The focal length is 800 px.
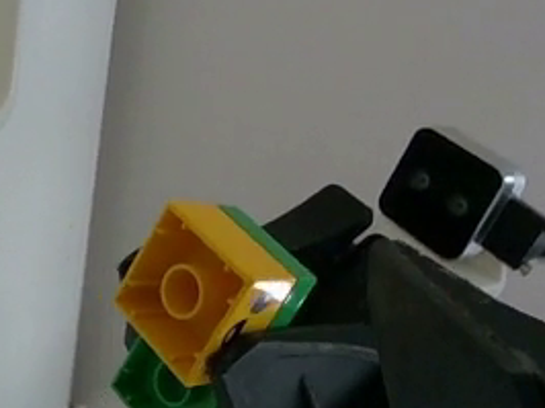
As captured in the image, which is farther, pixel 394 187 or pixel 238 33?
pixel 238 33

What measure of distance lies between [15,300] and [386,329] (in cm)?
46.1

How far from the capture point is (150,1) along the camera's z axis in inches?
29.21

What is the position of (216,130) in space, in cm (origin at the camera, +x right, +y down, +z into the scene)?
(-5.3, -6.9, 74.5)

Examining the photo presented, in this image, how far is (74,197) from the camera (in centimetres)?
65.7

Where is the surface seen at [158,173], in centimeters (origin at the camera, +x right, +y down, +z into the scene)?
(-10.8, -2.9, 75.1)

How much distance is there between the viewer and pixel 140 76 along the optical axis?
747mm

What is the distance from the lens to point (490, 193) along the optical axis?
0.996 feet

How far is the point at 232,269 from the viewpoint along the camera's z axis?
0.18 m

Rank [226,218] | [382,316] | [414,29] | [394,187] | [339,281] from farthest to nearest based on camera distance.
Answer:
[414,29], [394,187], [339,281], [226,218], [382,316]

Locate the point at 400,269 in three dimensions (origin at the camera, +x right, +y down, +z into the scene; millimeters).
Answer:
(20, 10, 132)

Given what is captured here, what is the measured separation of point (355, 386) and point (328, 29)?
0.53 meters

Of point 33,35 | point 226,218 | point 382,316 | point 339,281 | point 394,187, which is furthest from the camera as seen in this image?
point 33,35

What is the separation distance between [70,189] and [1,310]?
14.0 cm

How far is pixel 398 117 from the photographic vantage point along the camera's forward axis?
73.3cm

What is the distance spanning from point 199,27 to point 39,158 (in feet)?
0.80

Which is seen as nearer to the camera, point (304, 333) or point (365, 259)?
point (304, 333)

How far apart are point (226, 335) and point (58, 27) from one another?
1.420 feet

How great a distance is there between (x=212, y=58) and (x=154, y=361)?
55.4 centimetres

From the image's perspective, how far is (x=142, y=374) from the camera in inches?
8.62

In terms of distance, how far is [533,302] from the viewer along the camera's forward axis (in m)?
0.74

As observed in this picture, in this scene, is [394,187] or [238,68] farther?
[238,68]

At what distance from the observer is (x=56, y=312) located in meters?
0.65
